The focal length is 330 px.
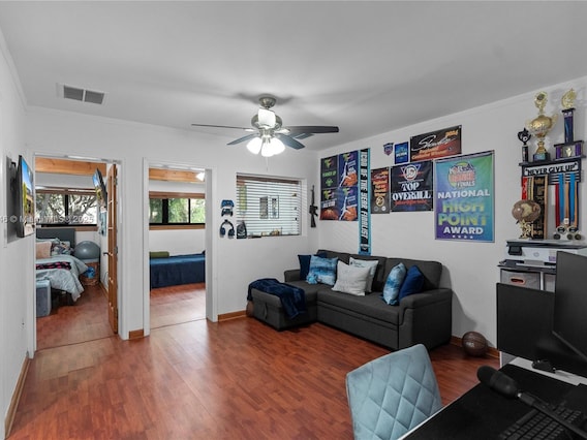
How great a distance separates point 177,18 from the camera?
1.91 m

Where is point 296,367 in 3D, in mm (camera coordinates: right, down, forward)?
(24, 1374, 3071)

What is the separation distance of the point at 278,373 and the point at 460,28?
2.96 meters

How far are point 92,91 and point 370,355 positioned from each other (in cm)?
364

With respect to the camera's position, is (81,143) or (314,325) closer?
(81,143)

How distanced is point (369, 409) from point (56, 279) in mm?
5634

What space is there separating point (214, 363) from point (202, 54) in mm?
2694

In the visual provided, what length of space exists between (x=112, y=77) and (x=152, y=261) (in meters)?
4.98

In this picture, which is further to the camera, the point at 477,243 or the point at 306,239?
the point at 306,239

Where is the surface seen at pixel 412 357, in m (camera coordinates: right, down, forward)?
(0.48, 0.56, 1.34)

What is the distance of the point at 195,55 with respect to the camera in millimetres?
2326

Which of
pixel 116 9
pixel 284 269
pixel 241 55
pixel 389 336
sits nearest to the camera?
pixel 116 9

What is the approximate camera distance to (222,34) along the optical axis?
2083 millimetres

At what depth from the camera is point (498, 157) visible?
331 centimetres

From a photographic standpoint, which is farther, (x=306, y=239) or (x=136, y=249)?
(x=306, y=239)

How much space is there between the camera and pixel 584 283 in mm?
1077

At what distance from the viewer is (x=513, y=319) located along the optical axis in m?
1.58

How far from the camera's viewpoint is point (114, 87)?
2.87 m

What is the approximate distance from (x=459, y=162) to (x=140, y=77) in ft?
10.7

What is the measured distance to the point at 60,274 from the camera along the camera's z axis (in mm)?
5169

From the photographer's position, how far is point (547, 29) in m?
2.06

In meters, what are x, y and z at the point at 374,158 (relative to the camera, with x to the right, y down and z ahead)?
(1.12, -0.85, 4.56)

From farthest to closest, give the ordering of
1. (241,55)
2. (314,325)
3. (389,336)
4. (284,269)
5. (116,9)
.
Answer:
(284,269)
(314,325)
(389,336)
(241,55)
(116,9)
